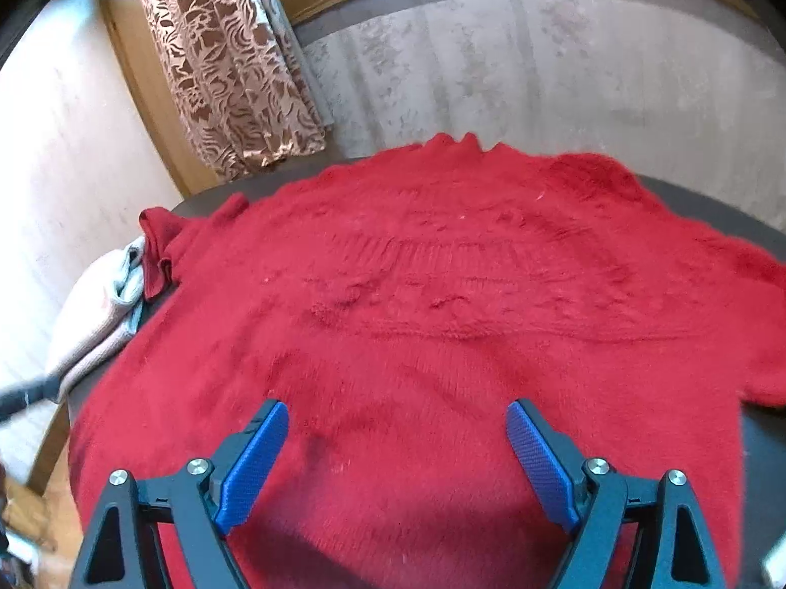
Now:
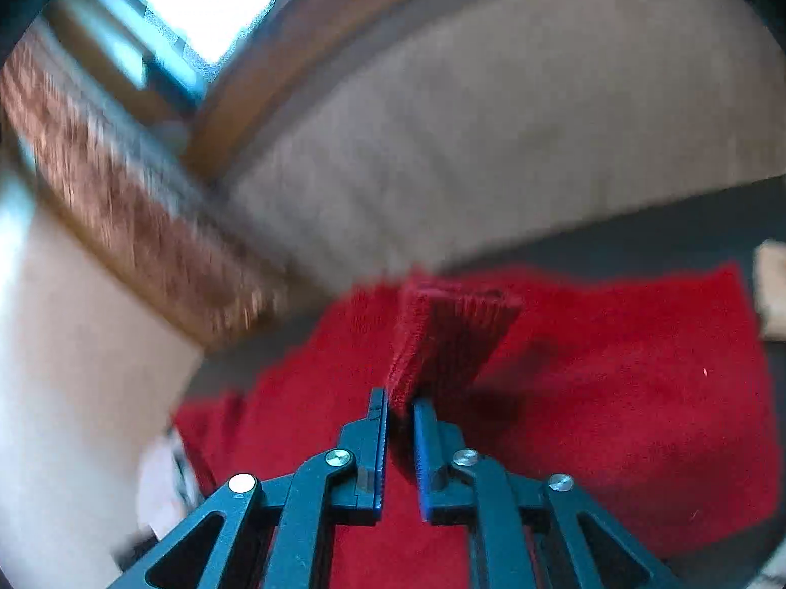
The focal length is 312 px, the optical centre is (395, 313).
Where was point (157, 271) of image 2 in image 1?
[199, 87]
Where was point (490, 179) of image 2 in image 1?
[564, 127]
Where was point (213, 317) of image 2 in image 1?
[229, 152]
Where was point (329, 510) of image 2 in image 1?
on the gripper
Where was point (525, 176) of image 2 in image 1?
[595, 140]
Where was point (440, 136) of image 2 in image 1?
[540, 71]
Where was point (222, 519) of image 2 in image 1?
on the gripper
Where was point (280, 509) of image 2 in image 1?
on the gripper
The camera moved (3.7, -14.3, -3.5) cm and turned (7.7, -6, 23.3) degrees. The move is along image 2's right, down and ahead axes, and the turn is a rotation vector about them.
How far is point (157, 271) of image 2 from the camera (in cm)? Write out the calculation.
Same point in image 1: (199, 87)
Lens distortion: too large to triangulate
Depth ≈ 62.0 cm
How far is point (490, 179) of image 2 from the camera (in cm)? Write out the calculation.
Same point in image 1: (564, 127)
Lens distortion: too large to triangulate
Depth ≈ 46.5 cm
